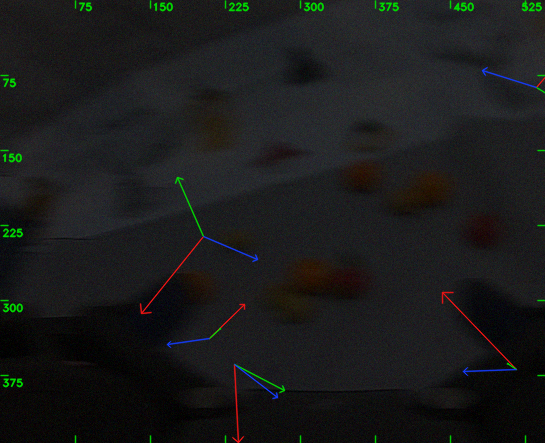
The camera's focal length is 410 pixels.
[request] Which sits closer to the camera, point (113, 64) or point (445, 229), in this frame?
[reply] point (445, 229)
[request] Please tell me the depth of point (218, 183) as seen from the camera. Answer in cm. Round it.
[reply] ~61 centimeters
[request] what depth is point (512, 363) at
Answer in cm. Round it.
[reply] ~6 centimeters
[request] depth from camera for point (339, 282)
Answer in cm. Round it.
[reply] ~38 centimeters
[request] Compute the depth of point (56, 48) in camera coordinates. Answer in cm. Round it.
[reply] ~62 centimeters
